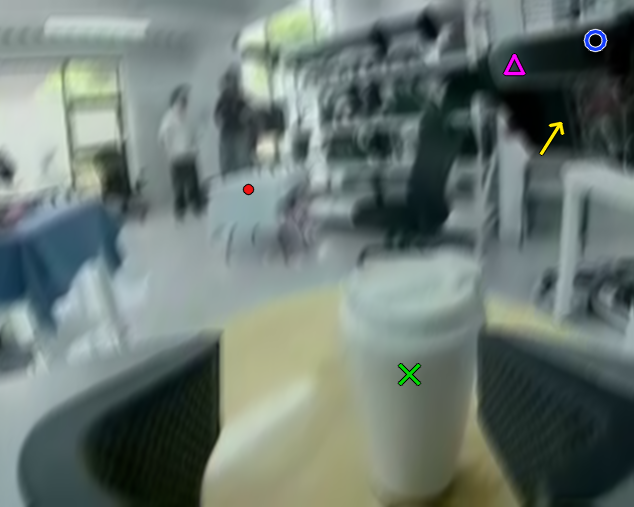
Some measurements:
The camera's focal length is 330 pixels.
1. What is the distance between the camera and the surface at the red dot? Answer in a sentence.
The estimated depth of the surface at the red dot from the camera is 100.8 in.
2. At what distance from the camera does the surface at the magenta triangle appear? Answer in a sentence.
Seen from the camera, the surface at the magenta triangle lies at a depth of 6.4 in.
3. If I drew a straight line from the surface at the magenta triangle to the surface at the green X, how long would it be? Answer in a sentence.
The surface at the green X lies at a distance from the surface at the magenta triangle of about 7.8 in.
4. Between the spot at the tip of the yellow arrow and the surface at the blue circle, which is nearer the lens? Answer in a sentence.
Between the spot at the tip of the yellow arrow and the surface at the blue circle, the nearer to the camera turns out to be the surface at the blue circle.
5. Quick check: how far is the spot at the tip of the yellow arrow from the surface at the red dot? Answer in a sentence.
The distance separating the spot at the tip of the yellow arrow and the surface at the red dot is roughly 98.6 in.
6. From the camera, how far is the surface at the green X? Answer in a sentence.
The distance between the lens and the surface at the green X is 6.9 in.
